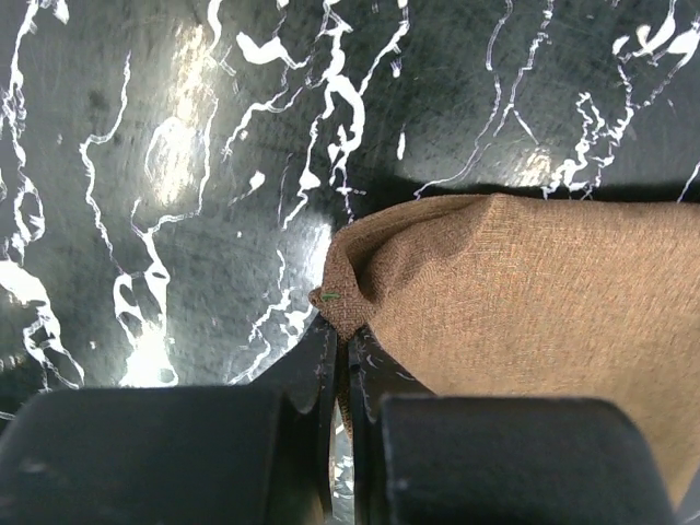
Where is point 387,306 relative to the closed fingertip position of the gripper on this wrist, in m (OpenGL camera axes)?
(0.017, 0.002, -0.032)

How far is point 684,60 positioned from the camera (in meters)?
0.157

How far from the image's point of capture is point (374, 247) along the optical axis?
16.7 centimetres

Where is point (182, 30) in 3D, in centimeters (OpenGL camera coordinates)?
(-5.9, 8.2, -14.6)

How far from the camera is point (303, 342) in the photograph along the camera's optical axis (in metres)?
0.109

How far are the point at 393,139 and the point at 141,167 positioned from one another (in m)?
0.101

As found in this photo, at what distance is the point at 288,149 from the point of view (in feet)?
0.549

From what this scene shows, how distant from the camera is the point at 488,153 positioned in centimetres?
17.1

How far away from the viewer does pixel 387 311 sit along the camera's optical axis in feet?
0.601

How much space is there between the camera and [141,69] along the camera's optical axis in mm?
151

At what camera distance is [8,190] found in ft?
0.562

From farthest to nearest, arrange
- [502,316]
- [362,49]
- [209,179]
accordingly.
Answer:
[502,316] > [209,179] > [362,49]

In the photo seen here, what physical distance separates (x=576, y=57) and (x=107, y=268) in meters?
0.211

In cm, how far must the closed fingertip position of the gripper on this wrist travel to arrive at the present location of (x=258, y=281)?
6.4

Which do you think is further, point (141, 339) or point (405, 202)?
point (141, 339)

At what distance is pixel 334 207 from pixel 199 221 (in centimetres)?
5.8

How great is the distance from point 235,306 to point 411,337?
84mm

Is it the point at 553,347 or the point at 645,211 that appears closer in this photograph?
the point at 645,211

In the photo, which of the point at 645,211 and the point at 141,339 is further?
the point at 141,339

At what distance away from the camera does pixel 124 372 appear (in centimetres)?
22.1

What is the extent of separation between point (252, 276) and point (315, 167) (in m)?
0.059

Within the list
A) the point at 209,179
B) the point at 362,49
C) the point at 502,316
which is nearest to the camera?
the point at 362,49

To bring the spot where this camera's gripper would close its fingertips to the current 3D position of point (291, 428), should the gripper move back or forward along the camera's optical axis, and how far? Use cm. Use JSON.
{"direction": "back", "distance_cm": 10.7}

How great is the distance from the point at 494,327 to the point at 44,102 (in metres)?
0.205

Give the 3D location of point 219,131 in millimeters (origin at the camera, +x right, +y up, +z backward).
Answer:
(-51, 52, -163)

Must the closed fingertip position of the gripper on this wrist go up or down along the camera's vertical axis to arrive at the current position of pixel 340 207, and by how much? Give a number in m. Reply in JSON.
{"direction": "up", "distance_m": 0.044}

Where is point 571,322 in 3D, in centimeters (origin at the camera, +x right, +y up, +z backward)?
(10.1, -2.6, -19.5)
